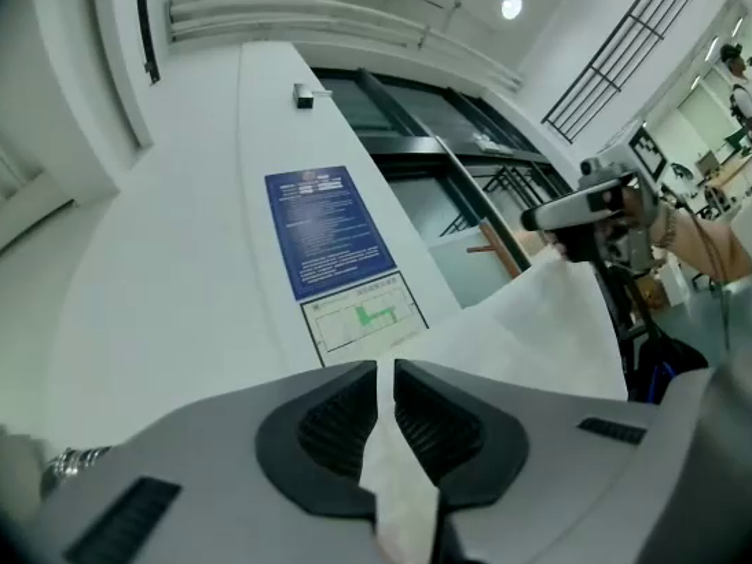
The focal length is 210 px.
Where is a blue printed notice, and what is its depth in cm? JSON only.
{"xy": [333, 246], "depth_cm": 58.8}
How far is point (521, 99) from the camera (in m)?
3.791
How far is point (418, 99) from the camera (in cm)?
265.8
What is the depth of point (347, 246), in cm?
60.2
